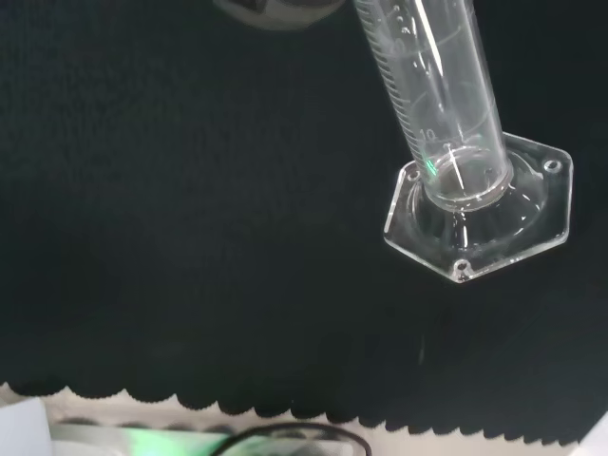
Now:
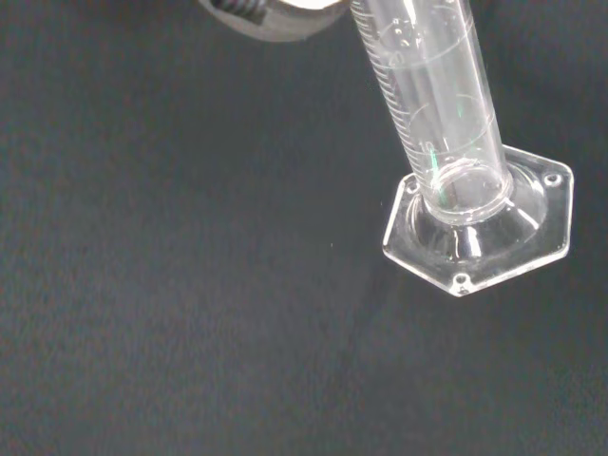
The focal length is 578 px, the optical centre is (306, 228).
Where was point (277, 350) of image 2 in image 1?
[280, 207]
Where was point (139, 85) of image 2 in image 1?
out of view
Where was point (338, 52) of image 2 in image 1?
out of view
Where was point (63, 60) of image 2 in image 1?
out of view
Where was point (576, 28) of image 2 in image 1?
out of view
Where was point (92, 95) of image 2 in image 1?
out of view
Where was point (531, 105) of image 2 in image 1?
out of view
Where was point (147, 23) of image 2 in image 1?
out of view
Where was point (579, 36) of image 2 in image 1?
out of view
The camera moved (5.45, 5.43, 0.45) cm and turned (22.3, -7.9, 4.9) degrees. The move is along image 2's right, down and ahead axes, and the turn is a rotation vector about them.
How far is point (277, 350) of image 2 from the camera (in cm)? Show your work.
Same point in image 1: (280, 207)
Lens distortion: small
Corrected for the turn = (280, 207) rotated by (-22.3, 7.9, -4.9) degrees = (370, 440)
Parallax in x = 370 - 277 = 93 px
Pixels from centre = 370 - 306 = 64 px
Depth = (focal length * move right - pixels from centre * move ahead) / parallax = (578 * 5.45 - 64 * 0.45) / 93 = (3150.1 - 28.8) / 93 = 3121.3 / 93 = 33.6 cm
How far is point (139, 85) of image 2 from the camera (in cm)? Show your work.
Same point in image 1: out of view, so can't triangulate
Depth ≈ 29.4 cm
